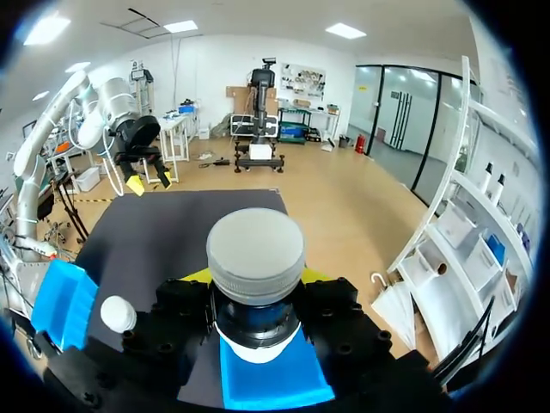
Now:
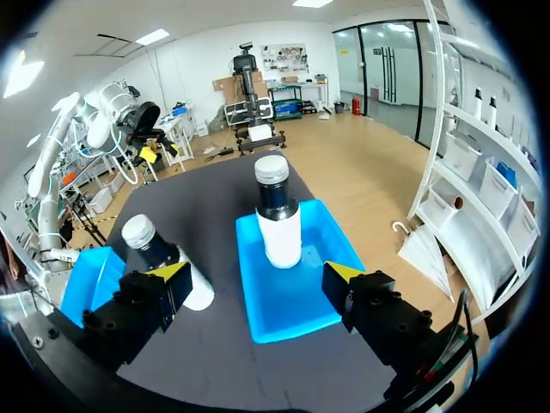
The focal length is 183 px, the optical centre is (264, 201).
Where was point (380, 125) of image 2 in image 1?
[379, 167]
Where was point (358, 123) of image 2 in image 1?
[359, 161]
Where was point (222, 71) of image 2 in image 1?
[238, 79]
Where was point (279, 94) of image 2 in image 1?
[288, 115]
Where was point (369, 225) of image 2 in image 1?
[348, 272]
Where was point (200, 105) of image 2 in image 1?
[208, 107]
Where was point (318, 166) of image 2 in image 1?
[310, 200]
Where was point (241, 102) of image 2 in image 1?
[248, 115]
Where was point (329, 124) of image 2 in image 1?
[330, 156]
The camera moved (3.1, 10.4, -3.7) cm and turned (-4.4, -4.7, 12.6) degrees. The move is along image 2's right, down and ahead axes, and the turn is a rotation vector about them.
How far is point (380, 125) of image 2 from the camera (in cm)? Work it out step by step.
In image 1: (379, 167)
Lens distortion: too large to triangulate
Depth ~ 287.9 cm
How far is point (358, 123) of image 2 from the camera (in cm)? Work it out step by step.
In image 1: (359, 161)
Lens distortion: too large to triangulate
Depth ~ 299.4 cm
